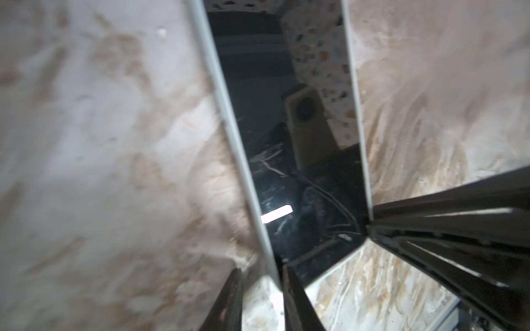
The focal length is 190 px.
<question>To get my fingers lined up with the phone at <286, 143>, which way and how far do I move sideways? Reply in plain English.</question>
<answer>Close to 0.015 m right.</answer>
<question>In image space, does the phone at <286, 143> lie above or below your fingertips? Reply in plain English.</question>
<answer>In the picture, the phone at <286, 143> is above the fingertips.</answer>
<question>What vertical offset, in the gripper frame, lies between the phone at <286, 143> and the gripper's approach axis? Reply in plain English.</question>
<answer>About 0.057 m up.</answer>
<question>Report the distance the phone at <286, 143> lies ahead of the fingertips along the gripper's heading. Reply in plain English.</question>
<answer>About 0.032 m along the axis.</answer>
